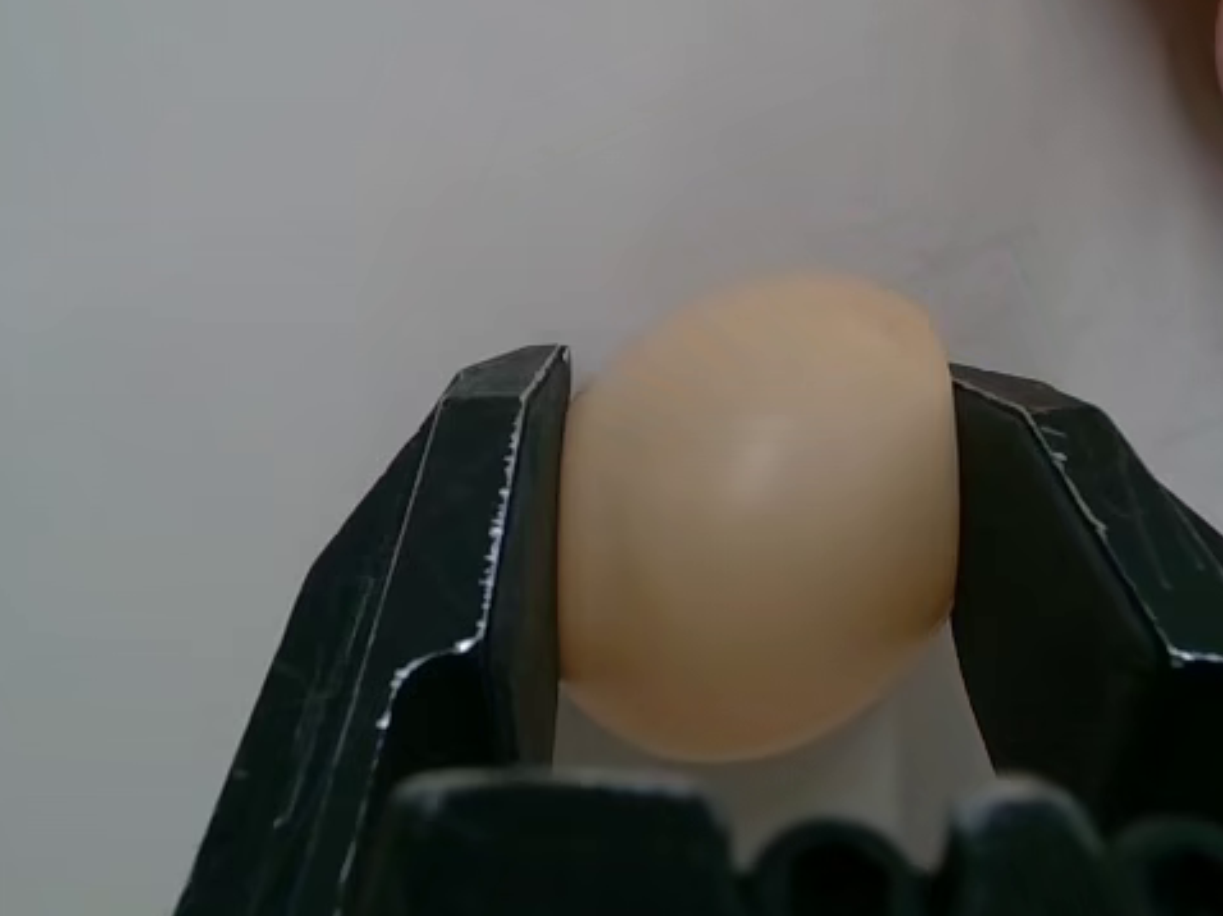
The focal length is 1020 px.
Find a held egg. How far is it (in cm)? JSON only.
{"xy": [756, 513], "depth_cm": 7.7}
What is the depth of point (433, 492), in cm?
6.9
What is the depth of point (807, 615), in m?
0.078
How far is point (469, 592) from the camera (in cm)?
6.2
